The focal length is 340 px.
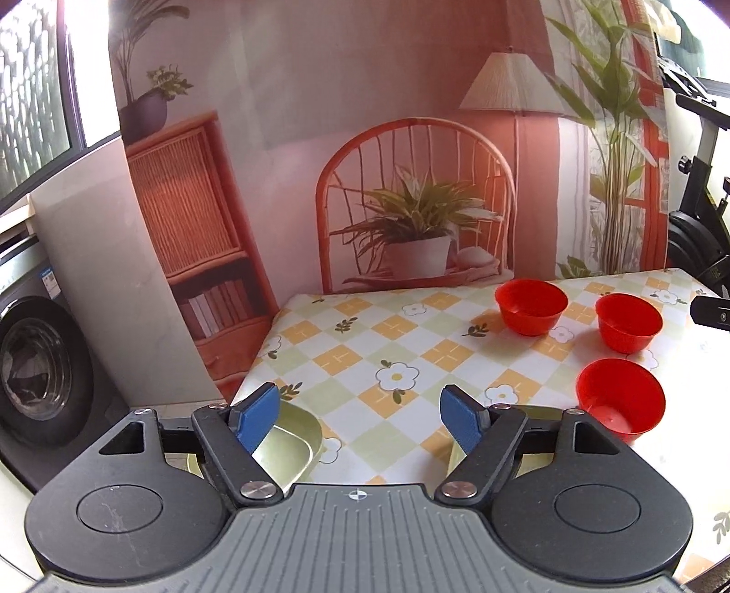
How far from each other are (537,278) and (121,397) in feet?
5.149

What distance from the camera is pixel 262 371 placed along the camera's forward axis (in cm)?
50.6

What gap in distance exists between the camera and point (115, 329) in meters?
1.038

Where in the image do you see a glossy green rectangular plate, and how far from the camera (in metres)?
(292,449), 0.366 metres

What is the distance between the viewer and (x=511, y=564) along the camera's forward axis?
3.8 centimetres

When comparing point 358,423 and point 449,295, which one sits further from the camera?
point 449,295

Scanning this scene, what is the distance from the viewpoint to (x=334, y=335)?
561 mm

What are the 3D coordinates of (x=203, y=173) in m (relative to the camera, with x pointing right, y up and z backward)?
(-0.290, 0.253, -0.559)

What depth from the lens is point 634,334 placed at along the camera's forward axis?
40.8cm

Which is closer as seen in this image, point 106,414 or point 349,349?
point 349,349

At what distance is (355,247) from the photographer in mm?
690

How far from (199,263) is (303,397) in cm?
39.4

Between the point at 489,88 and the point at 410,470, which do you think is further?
the point at 489,88

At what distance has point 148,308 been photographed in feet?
3.312

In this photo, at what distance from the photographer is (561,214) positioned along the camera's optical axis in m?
0.650

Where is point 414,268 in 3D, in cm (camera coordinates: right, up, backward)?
(12.0, 8.3, -72.0)

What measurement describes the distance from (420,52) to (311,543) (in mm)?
661

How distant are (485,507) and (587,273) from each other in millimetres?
861
